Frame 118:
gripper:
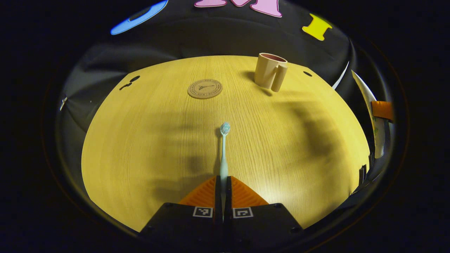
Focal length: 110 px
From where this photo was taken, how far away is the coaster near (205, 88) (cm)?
27.5 centimeters

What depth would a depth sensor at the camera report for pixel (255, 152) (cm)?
18.1 centimeters

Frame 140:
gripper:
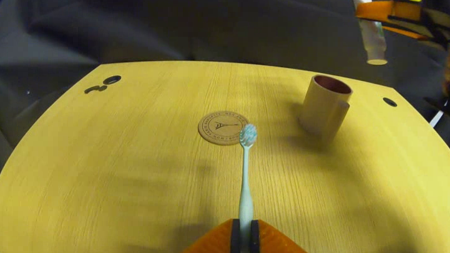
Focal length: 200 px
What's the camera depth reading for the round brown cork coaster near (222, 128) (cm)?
34.9 centimeters

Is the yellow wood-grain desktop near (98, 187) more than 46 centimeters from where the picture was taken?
no

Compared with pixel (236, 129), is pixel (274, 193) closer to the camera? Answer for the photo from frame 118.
yes

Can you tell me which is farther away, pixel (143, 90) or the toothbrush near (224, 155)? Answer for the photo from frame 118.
pixel (143, 90)

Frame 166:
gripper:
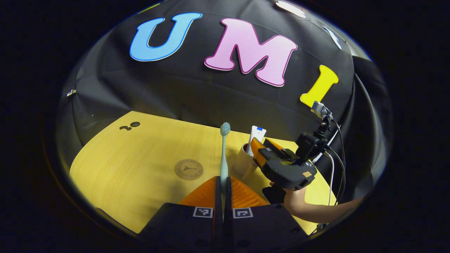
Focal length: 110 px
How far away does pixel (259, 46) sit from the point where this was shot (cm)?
33.2 centimeters

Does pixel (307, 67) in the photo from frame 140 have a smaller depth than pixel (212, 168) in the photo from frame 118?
no

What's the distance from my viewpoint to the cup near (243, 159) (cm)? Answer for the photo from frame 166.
32.8 centimeters

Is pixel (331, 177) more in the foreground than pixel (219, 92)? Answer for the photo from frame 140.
yes

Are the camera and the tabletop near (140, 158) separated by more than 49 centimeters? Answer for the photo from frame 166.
no

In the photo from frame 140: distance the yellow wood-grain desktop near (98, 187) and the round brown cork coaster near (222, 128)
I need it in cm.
23.2 centimeters

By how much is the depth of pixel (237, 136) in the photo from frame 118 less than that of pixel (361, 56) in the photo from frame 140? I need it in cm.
30.6 centimeters

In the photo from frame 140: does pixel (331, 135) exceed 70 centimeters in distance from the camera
no

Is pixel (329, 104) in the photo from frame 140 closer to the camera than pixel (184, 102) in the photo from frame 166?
yes

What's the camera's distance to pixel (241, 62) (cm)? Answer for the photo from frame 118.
40.0 centimeters

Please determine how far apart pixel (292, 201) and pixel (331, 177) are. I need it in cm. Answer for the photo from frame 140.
8.2 centimeters

